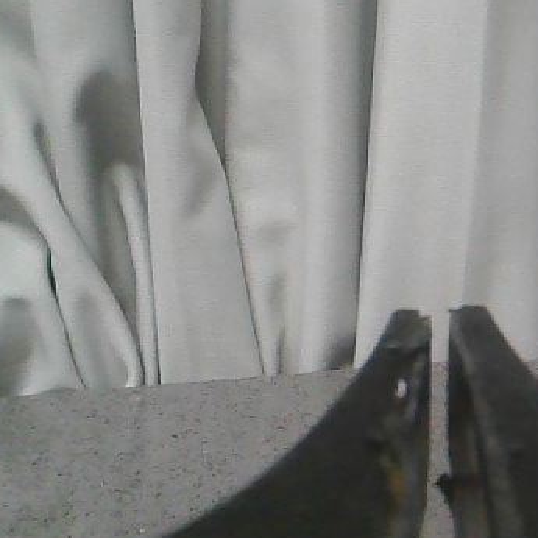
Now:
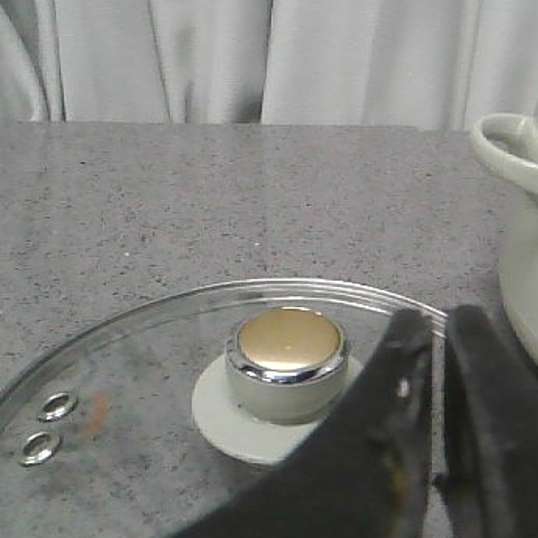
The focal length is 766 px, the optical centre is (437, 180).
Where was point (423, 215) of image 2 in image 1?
hidden
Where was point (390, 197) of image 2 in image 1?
hidden
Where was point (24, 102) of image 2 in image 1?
[121, 368]
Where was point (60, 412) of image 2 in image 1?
out of view
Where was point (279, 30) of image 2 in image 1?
[370, 271]
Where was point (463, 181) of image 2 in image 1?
out of view
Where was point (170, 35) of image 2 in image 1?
[263, 285]
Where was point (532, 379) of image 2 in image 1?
on the gripper
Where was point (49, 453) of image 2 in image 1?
out of view
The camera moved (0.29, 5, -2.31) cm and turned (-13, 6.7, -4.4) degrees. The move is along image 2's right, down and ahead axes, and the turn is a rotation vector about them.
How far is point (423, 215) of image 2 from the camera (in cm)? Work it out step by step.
Same point in image 1: hidden, so can't triangulate
Estimated depth ≈ 54.8 cm
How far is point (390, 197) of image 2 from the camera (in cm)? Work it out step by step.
Same point in image 1: hidden, so can't triangulate
Estimated depth ≈ 56.9 cm
